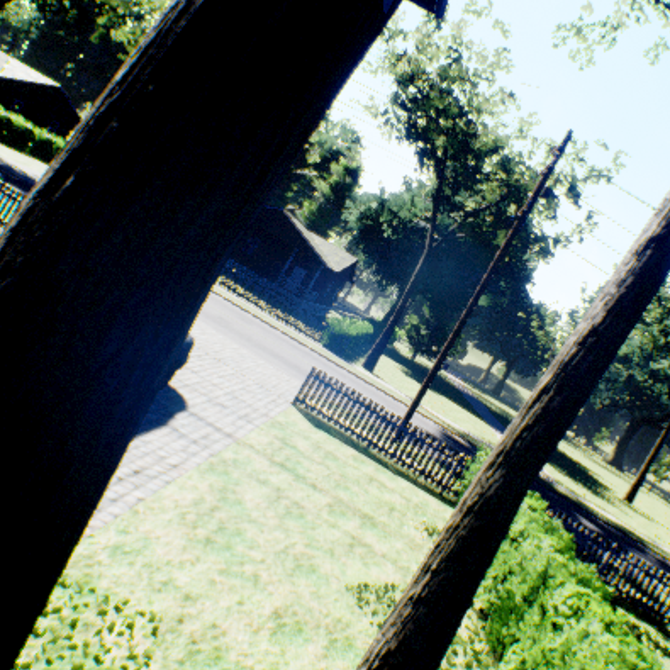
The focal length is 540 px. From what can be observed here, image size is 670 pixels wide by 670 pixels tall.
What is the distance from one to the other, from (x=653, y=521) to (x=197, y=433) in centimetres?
4223

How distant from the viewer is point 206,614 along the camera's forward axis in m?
6.25

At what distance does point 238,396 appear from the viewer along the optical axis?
14.4 metres

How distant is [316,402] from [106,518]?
9656 millimetres

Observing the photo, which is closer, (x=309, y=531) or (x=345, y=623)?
(x=345, y=623)

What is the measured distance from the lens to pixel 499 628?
817 centimetres

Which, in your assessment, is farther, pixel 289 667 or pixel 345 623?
pixel 345 623

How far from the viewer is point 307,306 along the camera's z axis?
4733cm

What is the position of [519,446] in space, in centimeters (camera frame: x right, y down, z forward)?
(210, 125, 597)

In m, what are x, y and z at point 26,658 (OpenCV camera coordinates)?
(-2.38, 2.53, 4.78)

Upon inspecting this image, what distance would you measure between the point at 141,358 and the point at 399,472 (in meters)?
14.2

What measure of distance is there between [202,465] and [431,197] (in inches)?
2109

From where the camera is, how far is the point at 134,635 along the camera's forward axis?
5.52m

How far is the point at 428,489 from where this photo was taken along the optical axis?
1550 centimetres

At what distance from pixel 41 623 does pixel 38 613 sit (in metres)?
3.22

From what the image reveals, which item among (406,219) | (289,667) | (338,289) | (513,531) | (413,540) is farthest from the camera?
(338,289)

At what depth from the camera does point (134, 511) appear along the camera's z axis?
739 cm

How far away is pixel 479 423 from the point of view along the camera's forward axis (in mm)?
39565

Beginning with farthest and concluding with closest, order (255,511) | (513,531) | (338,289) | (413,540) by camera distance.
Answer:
(338,289) → (413,540) → (513,531) → (255,511)

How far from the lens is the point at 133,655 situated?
207 inches

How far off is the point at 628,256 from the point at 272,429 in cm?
933

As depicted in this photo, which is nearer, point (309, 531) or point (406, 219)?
point (309, 531)

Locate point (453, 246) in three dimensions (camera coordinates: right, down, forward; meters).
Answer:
(12.37, -9.09, 54.06)
